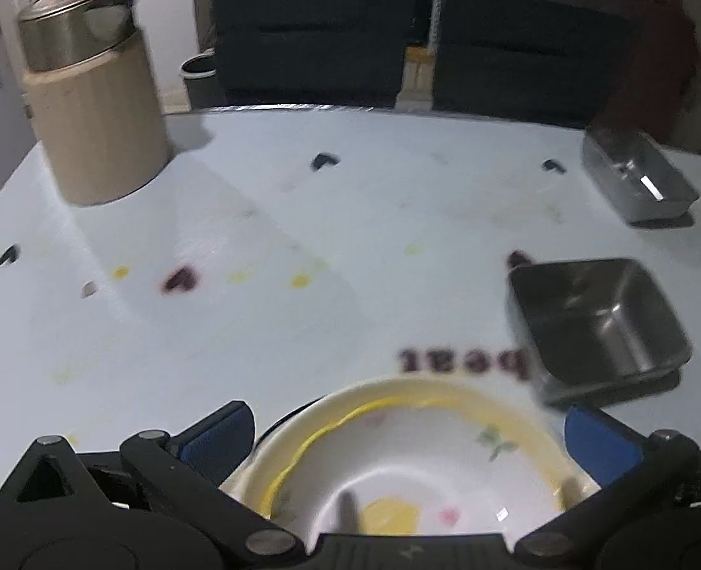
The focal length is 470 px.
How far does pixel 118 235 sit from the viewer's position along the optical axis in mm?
414

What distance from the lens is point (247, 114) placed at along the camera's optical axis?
1.805ft

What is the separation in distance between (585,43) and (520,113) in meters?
0.204

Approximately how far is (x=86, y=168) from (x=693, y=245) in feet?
2.100

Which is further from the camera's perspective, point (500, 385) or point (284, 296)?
point (284, 296)

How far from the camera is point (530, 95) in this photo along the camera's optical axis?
2.768 ft

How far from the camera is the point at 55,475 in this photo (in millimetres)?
76

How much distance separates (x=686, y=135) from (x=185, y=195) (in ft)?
8.450

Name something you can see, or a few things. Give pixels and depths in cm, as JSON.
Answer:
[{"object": "lemon bowl", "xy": [411, 466], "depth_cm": 25.2}, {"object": "table", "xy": [284, 277], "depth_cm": 38.2}]

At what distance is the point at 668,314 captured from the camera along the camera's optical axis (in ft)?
0.972

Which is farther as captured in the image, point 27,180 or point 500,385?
point 27,180

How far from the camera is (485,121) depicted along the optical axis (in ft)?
1.797

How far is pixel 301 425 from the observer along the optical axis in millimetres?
229

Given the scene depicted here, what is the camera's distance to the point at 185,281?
37.9cm

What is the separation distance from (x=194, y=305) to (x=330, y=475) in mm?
188

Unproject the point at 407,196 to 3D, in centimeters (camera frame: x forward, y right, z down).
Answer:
(44.8, 5.4, -8.5)

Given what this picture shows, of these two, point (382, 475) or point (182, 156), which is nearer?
point (382, 475)

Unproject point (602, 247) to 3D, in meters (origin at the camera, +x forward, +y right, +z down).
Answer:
(0.409, 0.242, -0.037)
